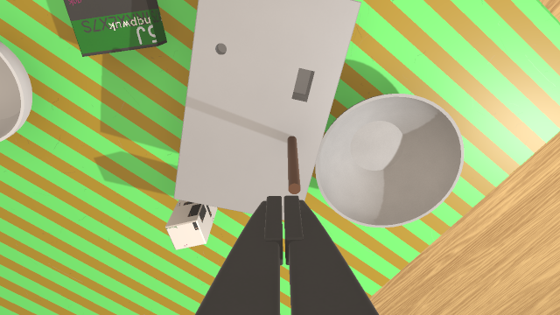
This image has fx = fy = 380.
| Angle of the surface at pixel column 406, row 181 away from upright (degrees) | 44° |
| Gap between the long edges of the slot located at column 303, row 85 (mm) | 9 millimeters |
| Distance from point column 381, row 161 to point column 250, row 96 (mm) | 138 millimeters |
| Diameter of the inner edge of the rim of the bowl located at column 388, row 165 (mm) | 101 millimeters |
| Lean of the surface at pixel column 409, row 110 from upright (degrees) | 41° |
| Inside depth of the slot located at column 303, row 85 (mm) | 18 millimeters |
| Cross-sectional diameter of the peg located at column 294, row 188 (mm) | 6 millimeters |
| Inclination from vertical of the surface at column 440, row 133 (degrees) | 35° |
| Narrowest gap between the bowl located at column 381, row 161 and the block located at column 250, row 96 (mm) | 4 millimeters |
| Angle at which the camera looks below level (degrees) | 66° |
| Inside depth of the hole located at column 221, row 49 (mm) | 9 millimeters |
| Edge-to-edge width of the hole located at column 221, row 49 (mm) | 6 millimeters |
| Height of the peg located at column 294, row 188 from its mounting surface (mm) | 63 millimeters |
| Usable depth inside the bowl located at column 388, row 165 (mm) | 37 millimeters |
